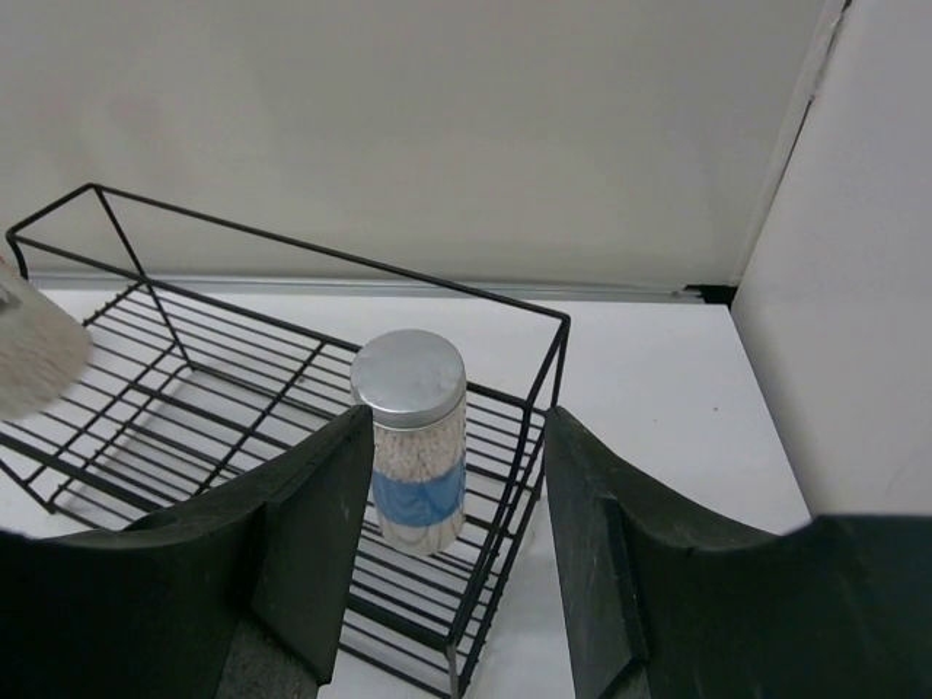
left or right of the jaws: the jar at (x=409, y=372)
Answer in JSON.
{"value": "left"}
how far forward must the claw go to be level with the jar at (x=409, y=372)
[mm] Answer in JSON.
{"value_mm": 90}
